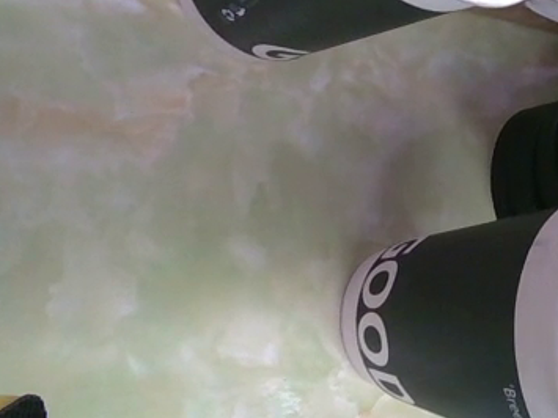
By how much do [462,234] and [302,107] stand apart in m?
0.08

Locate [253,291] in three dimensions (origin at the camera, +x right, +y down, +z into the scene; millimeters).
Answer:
(-9, 30, 230)

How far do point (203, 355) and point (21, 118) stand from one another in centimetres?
9.7

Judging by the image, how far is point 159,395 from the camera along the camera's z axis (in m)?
0.21

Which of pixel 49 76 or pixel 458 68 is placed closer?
pixel 49 76

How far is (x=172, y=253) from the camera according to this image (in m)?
0.21

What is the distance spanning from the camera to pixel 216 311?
22.1 centimetres

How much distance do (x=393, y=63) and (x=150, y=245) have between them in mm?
138

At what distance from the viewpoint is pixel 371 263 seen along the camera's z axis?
0.25m

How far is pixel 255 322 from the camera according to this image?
229 millimetres

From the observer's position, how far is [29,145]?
0.19m

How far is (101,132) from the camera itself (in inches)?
8.10

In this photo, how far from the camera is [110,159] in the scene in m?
0.21

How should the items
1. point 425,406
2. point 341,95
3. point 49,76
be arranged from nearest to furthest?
point 49,76
point 425,406
point 341,95

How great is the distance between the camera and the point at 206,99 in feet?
0.74

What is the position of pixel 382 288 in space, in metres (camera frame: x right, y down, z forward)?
(0.039, 0.029, 0.227)

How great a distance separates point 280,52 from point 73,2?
0.226 feet

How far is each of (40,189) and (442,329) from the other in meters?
0.13

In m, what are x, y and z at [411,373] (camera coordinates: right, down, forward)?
(0.046, 0.057, 0.210)

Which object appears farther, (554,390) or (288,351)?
(288,351)

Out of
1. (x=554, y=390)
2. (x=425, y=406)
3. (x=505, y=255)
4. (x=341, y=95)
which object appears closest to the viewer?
(x=554, y=390)

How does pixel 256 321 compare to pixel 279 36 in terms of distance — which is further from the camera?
pixel 256 321

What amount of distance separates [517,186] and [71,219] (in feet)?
0.66
